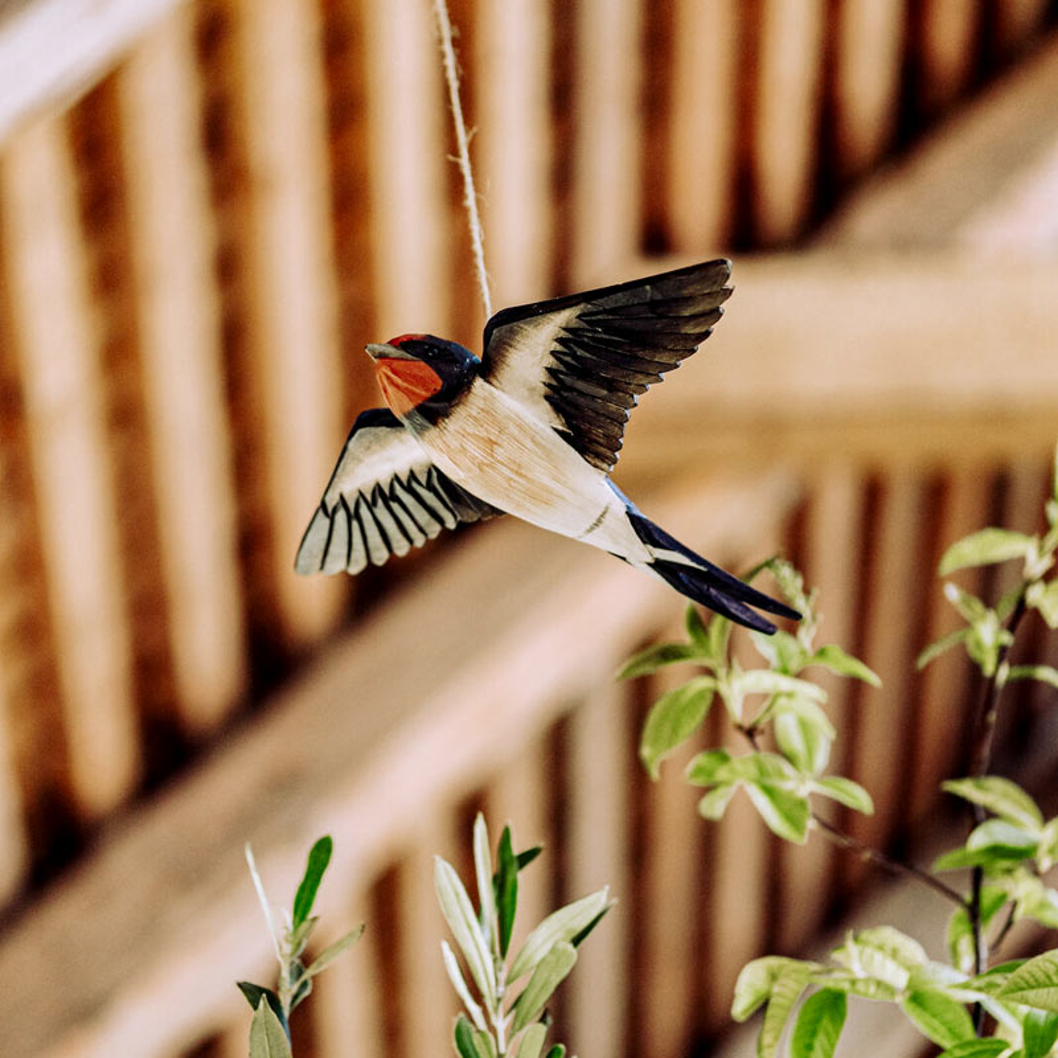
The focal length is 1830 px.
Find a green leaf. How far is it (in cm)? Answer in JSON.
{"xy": [464, 926], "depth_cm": 72.8}
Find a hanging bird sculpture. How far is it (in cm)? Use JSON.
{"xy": [525, 435], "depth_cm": 66.2}
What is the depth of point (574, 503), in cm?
66.1
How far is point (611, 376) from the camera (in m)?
0.64
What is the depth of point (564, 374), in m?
0.65
